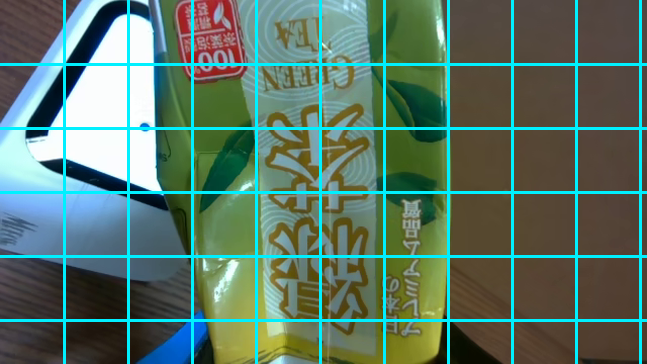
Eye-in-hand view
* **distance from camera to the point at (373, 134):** 6.3 centimeters.
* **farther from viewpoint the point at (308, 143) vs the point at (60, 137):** The point at (60, 137).
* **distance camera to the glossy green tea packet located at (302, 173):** 6.5 centimeters.
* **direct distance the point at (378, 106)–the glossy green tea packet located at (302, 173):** 1.9 centimeters.
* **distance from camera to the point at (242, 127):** 6.5 centimeters.
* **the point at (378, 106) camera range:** 6.2 centimeters.
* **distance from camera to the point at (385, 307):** 6.4 centimeters.
